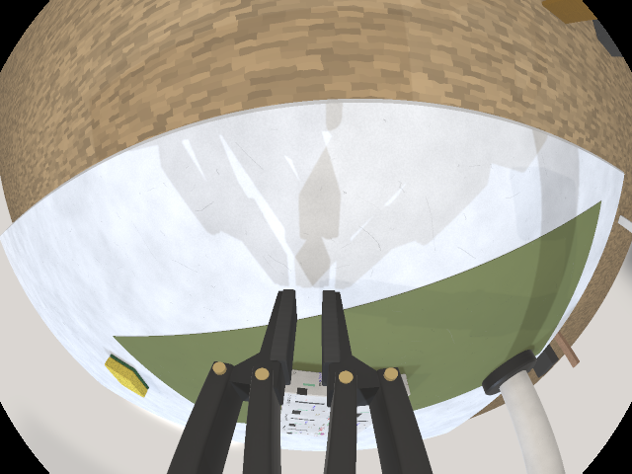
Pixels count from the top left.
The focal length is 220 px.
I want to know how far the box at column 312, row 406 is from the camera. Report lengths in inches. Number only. 6.2
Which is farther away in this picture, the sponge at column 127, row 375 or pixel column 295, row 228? sponge at column 127, row 375
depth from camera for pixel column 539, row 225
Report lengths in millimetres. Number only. 95
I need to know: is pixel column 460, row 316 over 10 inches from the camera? No.
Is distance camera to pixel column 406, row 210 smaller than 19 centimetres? Yes.
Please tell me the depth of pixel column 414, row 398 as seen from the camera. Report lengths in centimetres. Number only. 20.3
